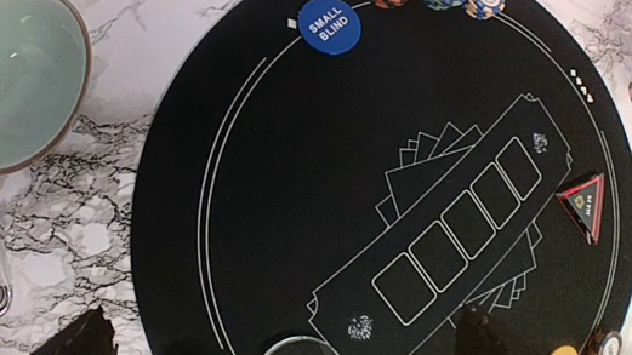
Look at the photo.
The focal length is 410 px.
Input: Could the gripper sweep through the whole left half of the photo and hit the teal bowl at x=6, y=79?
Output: yes
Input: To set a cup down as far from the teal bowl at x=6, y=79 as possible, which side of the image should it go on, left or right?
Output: right
